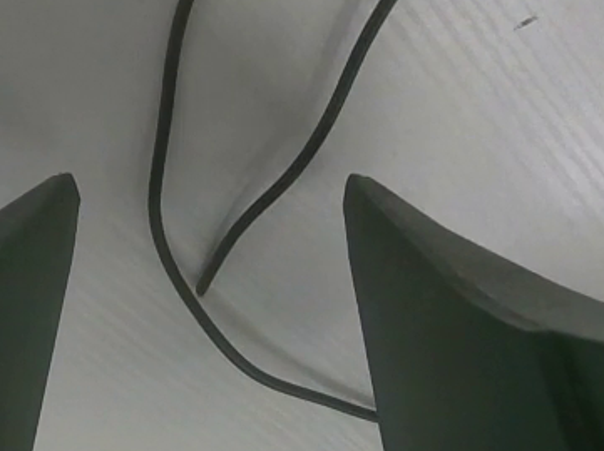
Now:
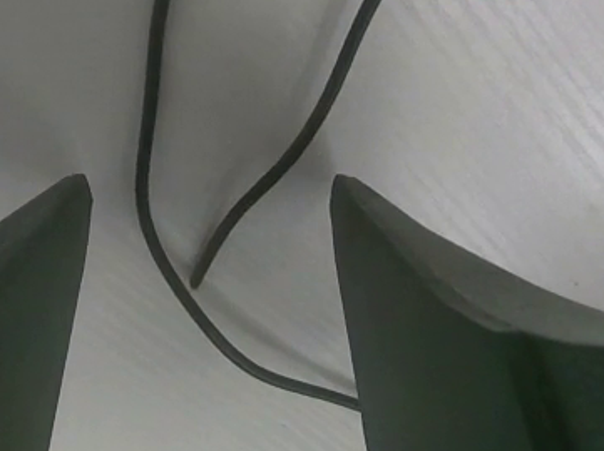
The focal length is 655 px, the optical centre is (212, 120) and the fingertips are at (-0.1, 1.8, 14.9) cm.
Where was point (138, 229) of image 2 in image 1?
[148, 235]
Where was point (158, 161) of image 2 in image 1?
[170, 169]
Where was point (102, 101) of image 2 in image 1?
[119, 111]
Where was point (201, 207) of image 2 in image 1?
[209, 217]
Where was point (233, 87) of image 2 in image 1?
[243, 103]
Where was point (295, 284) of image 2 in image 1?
[295, 292]
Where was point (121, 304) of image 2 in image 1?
[126, 308]
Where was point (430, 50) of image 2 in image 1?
[423, 74]
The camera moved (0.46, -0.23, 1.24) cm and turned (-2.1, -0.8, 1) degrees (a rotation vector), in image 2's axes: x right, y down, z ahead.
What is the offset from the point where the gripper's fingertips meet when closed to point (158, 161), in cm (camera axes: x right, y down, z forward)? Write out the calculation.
In image 1: (170, 169)
Lens distortion: small
With the camera's turn undone = (170, 169) rotated by (2.1, 0.8, -1) degrees = (180, 146)
Shift in x = 180 - 158 = 22 px
Pixels from centre = 180 - 212 = -32 px
Depth = (focal length * move right - pixels from centre * move ahead) / shift = (655 * 0.46 - (-32) * 1.24) / 22 = (301.3 - (-39.68)) / 22 = 340.98 / 22 = 15.5 cm
Right of the camera = (x - centre x) * depth / focal length = (158 - 212) * 15.5 / 655 = -1.3 cm
Down from the camera = (y - centre y) * depth / focal length = (161 - 120) * 15.5 / 655 = 1.0 cm
Offset = (right, down, depth) - fingertips = (-1.3, 1.0, 15.5) - (-0.1, 1.8, 14.9) = (-1.2, -0.8, 0.6) cm
Would the fingertips close on that exact spot? maybe
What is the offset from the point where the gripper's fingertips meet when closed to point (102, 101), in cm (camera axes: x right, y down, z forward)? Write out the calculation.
In image 1: (119, 111)
Lens distortion: small
With the camera's turn undone = (119, 111) rotated by (2.1, 0.8, -1) degrees = (128, 89)
Shift in x = 128 - 102 = 26 px
Pixels from centre = 128 - 212 = -84 px
Depth = (focal length * move right - pixels from centre * move ahead) / shift = (655 * 0.46 - (-84) * 1.24) / 26 = (301.3 - (-104.16)) / 26 = 405.46 / 26 = 15.6 cm
Right of the camera = (x - centre x) * depth / focal length = (102 - 212) * 15.6 / 655 = -2.6 cm
Down from the camera = (y - centre y) * depth / focal length = (101 - 120) * 15.6 / 655 = -0.5 cm
Offset = (right, down, depth) - fingertips = (-2.6, -0.5, 15.6) - (-0.1, 1.8, 14.9) = (-2.5, -2.3, 0.7) cm
Would the fingertips close on that exact spot? no
